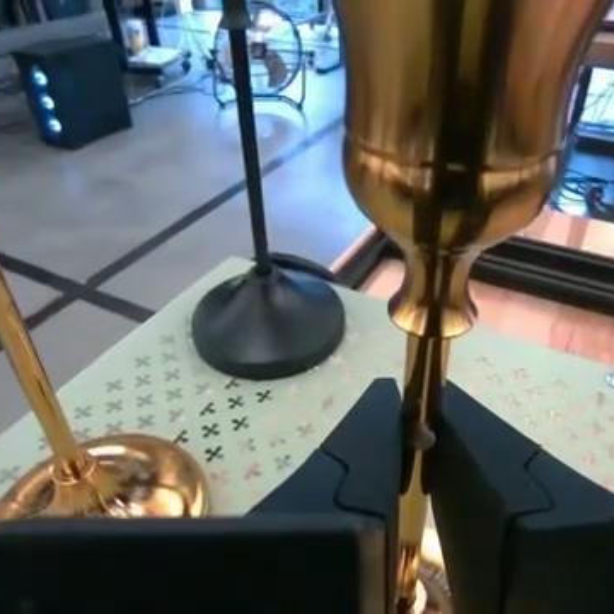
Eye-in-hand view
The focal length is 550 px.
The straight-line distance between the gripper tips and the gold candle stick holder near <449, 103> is 63 millimeters.
